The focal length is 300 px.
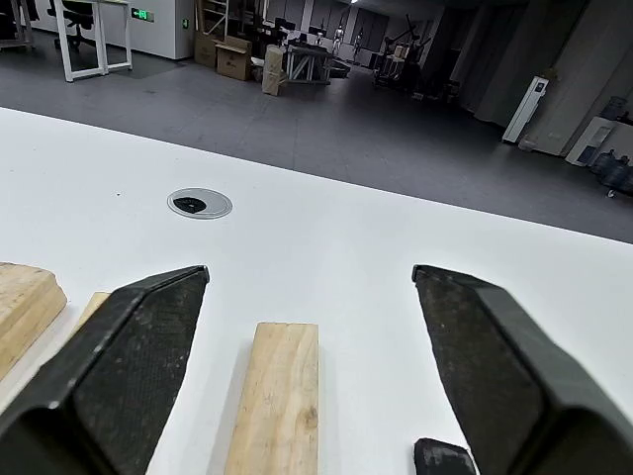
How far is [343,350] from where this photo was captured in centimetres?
19.4

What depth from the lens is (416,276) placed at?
0.104 metres

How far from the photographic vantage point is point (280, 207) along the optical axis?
1.070ft

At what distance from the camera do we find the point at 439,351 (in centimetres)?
8.6

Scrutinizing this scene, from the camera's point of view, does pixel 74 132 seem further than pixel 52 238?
Yes

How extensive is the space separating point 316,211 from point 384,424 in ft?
0.740

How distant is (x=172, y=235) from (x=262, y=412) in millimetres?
178

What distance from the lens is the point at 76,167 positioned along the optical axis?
11.99 inches

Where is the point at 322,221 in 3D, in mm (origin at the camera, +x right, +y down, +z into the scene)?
(11, -38, 321)

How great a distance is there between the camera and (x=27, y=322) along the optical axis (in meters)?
0.150

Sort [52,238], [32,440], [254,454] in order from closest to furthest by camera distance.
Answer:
[32,440] < [254,454] < [52,238]

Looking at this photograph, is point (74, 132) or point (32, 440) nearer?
point (32, 440)

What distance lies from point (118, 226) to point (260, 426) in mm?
208

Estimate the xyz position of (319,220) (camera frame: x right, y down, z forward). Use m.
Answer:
(0.008, -0.039, 0.322)

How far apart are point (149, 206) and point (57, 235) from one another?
73mm

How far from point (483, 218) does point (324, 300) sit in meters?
0.294

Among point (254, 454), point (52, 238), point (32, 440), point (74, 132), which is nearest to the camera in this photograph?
point (32, 440)

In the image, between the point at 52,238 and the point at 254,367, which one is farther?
the point at 52,238

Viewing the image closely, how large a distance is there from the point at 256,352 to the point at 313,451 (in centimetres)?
5.2

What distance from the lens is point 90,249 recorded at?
0.729ft

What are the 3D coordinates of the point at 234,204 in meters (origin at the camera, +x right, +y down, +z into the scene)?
(-0.081, -0.054, 0.312)

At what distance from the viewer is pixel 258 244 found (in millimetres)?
269

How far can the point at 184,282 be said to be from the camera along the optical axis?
89 millimetres
